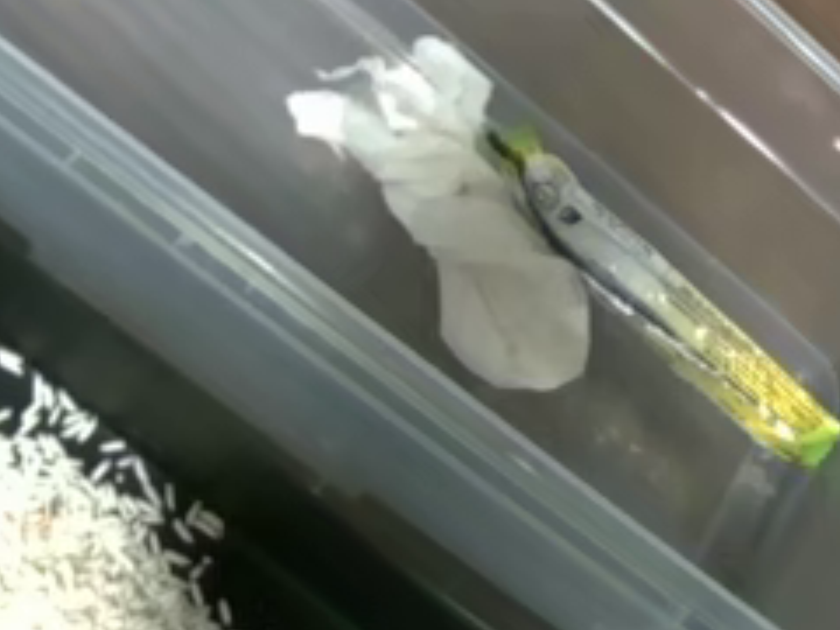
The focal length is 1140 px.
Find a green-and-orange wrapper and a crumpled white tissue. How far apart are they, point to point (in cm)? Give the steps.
Green-and-orange wrapper: at (677, 337), depth ≈ 31.4 cm
Crumpled white tissue: at (470, 211), depth ≈ 29.7 cm
Difference in the image plane ≈ 6.5 cm
Depth difference = 31.4 - 29.7 = 1.7 cm
Straight-line distance = sqrt(difference in the image plane^2 + depth difference^2) = sqrt(6.5^2 + 1.7^2) = 6.7 cm
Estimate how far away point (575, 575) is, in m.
0.27
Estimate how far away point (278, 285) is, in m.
0.21
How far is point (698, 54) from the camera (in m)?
0.29
